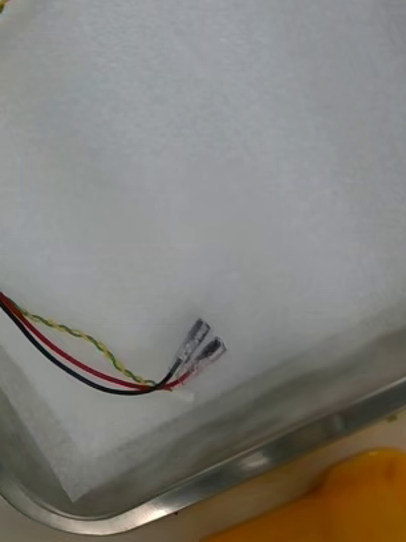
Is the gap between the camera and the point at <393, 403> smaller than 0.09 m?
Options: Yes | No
No
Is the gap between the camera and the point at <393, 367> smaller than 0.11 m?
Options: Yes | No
No
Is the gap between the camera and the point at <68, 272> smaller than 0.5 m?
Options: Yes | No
Yes
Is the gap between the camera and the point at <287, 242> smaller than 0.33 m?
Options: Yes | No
Yes
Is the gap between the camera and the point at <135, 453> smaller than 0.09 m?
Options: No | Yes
No
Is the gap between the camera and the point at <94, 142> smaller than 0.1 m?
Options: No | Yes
No
